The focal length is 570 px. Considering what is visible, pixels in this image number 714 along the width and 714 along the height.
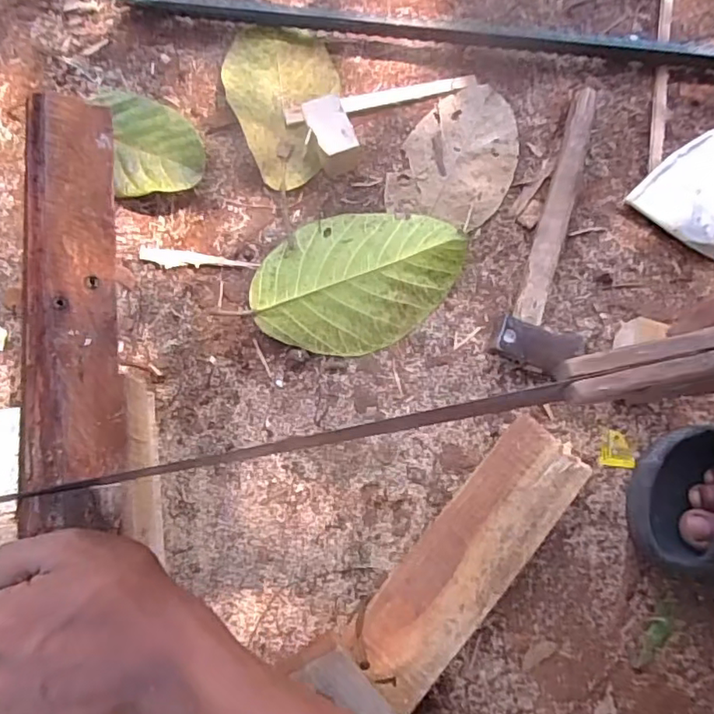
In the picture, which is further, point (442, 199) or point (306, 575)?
point (442, 199)

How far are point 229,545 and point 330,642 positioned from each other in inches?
4.44

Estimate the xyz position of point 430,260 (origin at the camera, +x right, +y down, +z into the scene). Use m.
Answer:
(0.061, -0.083, 0.486)

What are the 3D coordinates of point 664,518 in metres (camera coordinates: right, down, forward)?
(0.230, 0.120, 0.464)

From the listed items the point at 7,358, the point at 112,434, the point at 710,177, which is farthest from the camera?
the point at 710,177

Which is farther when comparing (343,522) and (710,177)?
(710,177)

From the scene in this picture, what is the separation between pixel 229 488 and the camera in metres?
0.454

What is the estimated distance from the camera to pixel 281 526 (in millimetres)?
453

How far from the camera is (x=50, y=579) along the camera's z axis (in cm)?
27.0

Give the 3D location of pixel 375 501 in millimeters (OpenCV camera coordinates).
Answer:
(12, 113, 463)

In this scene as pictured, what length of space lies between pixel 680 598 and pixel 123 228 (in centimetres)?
53.6

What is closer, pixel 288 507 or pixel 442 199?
pixel 288 507

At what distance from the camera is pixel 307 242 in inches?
19.27

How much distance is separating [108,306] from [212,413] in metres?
0.152

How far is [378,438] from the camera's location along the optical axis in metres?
0.467

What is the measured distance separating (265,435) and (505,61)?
419 millimetres

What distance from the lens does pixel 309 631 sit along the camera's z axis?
441mm

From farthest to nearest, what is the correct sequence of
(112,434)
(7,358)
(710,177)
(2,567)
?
(710,177) → (7,358) → (112,434) → (2,567)

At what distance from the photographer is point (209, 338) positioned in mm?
475

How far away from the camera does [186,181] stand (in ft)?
1.559

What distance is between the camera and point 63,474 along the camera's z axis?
31.0 centimetres

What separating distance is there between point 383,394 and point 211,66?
0.350 m

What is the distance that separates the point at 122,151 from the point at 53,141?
0.151 m
